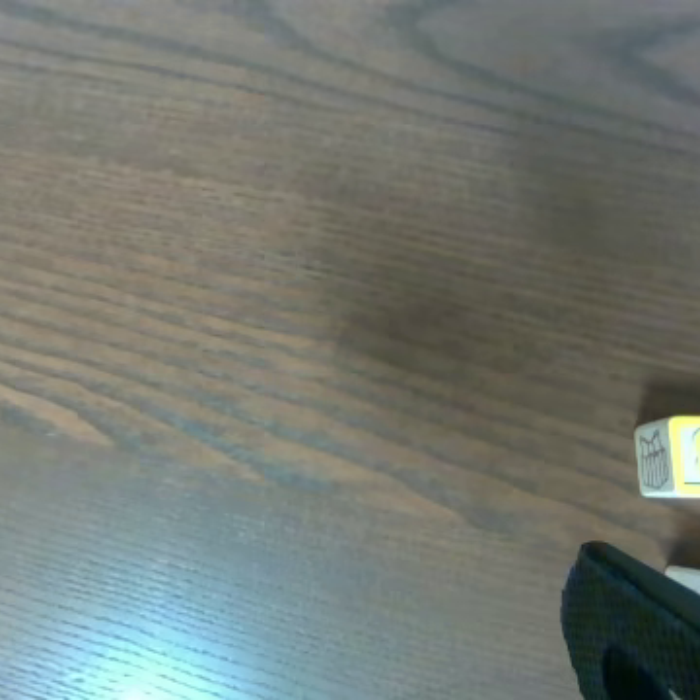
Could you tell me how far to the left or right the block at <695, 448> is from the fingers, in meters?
right by 0.163
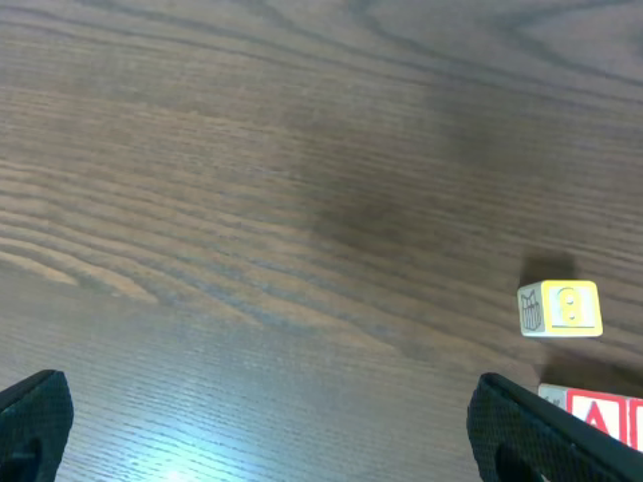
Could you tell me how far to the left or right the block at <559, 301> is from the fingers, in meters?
right by 0.163
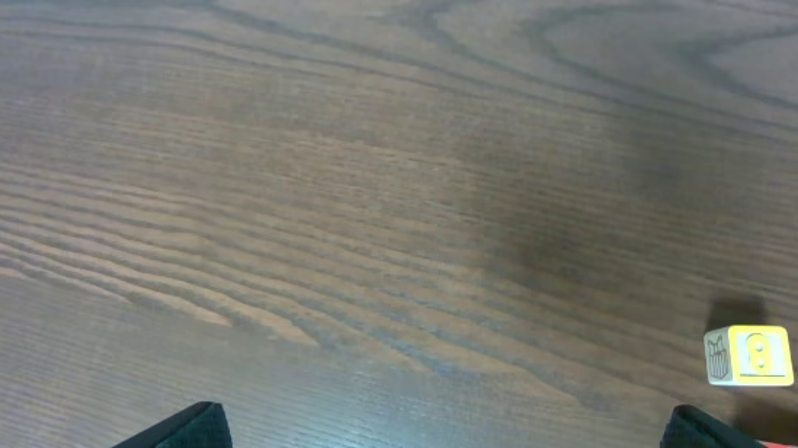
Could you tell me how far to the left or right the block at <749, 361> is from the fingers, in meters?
right by 0.159
